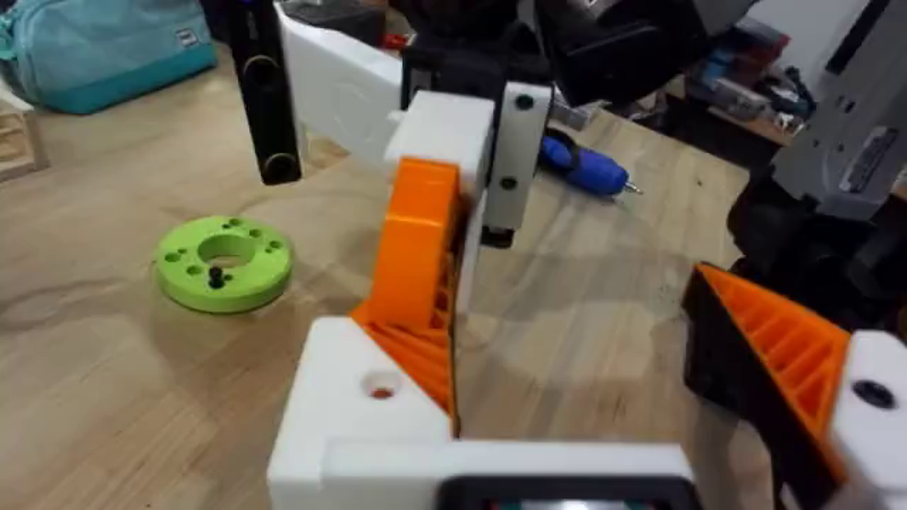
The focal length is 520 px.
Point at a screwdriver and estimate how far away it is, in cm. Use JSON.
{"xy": [590, 170], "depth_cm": 61.3}
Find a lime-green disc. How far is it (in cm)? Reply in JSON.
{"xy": [234, 245], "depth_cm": 38.2}
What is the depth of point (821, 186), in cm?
34.8
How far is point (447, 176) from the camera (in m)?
0.15
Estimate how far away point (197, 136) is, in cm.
50.5
